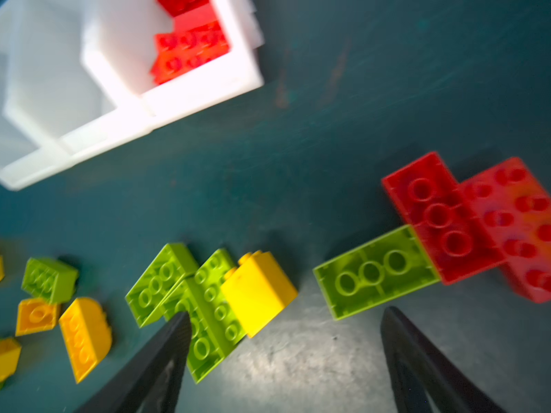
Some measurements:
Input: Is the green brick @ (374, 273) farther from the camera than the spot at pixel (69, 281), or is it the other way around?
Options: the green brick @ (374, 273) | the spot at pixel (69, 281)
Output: the spot at pixel (69, 281)
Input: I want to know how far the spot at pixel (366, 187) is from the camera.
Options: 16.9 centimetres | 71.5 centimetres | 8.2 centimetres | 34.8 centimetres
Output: 16.9 centimetres
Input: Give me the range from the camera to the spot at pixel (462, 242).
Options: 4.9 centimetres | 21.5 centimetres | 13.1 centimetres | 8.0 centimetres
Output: 13.1 centimetres
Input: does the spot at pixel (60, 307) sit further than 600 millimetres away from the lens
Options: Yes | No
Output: No
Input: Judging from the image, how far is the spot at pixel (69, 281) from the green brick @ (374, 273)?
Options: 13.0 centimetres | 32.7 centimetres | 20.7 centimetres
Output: 32.7 centimetres
